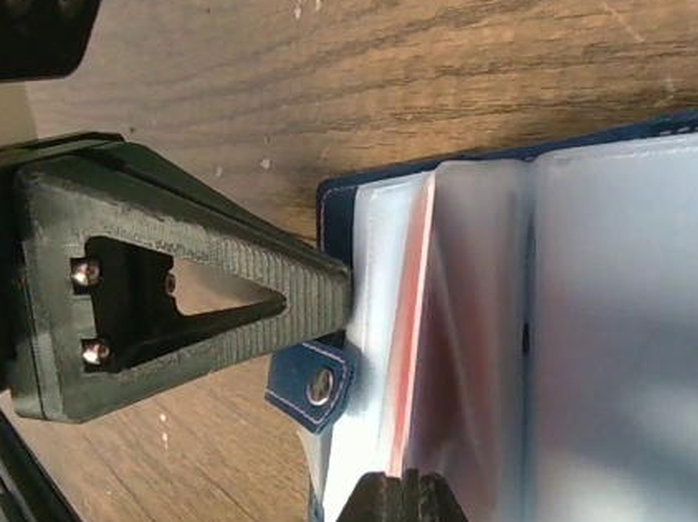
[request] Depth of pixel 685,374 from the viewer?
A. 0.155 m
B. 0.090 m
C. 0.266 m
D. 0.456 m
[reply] B
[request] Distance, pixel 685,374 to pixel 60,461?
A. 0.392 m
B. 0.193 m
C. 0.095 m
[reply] A
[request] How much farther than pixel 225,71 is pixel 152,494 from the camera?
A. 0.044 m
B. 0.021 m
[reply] A
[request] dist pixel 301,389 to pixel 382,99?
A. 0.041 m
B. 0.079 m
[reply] B
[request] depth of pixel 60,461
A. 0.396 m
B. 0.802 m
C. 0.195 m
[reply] A
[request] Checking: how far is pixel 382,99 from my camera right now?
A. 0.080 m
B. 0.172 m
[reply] B
